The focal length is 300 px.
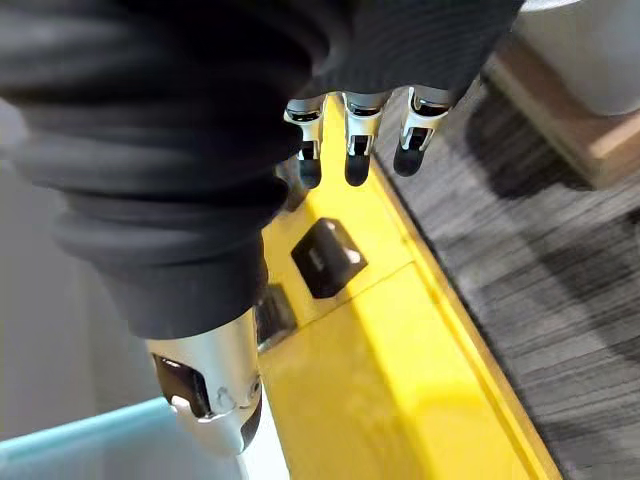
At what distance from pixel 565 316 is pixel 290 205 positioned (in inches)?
20.61

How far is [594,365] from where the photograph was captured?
1.568 feet

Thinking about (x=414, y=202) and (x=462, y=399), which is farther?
(x=414, y=202)

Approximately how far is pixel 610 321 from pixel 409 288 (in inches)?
12.64

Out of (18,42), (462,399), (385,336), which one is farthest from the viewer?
(385,336)

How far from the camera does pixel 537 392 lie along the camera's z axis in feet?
1.723

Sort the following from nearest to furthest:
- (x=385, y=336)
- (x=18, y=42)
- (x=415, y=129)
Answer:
(x=18, y=42) → (x=415, y=129) → (x=385, y=336)

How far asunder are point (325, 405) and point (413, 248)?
32.6 centimetres

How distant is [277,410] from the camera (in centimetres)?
63.8

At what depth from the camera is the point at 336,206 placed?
561 mm

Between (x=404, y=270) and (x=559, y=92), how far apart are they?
29.0cm

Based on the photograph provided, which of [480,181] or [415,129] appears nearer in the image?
[415,129]

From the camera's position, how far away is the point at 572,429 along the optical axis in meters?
0.489

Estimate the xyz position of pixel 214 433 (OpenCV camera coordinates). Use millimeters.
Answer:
(-21, 38, 64)

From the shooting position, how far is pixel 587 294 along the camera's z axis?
489 mm

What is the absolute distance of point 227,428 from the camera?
6.4cm

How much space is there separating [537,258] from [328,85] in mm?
602

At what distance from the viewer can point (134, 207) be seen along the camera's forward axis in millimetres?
46

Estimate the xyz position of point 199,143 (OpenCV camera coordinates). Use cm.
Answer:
(-1.7, -1.7, 4.7)

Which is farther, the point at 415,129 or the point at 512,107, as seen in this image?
the point at 512,107

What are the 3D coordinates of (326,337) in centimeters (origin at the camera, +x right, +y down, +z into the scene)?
(2.6, 16.0, 55.9)

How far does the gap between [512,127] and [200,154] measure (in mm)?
690

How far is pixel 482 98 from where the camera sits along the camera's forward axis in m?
0.609
